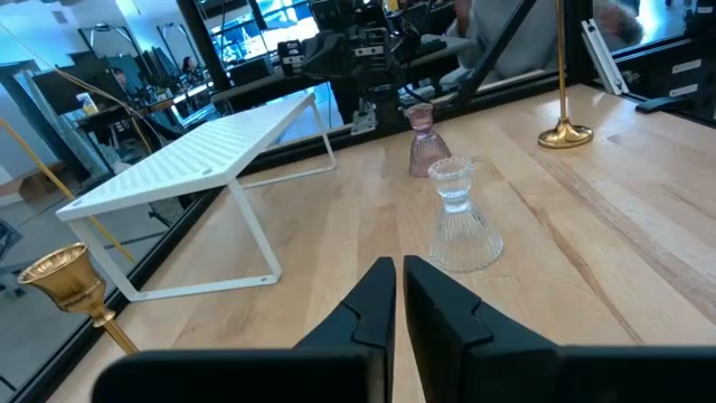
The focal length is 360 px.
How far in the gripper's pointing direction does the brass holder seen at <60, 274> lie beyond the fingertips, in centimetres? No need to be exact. Something like 6 cm.
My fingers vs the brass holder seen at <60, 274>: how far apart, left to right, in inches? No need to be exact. 6 in left or so.
